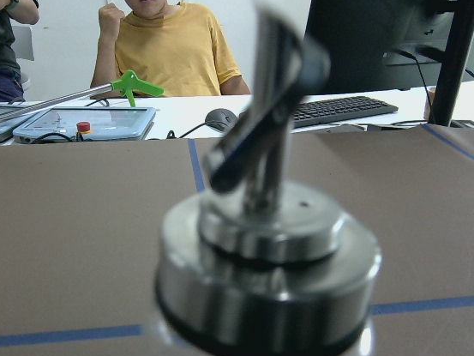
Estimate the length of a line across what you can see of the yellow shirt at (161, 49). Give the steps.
Actual size ≈ 43.1 cm
Edges: (115, 51), (228, 48)
Size in pixels = sqrt((228 - 115)^2 + (51 - 48)^2) = 113 px
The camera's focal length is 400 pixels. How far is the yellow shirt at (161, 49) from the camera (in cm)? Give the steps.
Distance from the camera = focal length * actual size / size in pixels = 400 * 43.1 / 113 = 152.6 cm
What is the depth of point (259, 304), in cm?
22.9
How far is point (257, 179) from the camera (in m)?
0.25
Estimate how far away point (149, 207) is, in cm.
44.3
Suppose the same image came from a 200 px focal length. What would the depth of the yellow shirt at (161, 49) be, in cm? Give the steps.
Distance from the camera = focal length * actual size / size in pixels = 200 * 43.1 / 113 = 76.3 cm
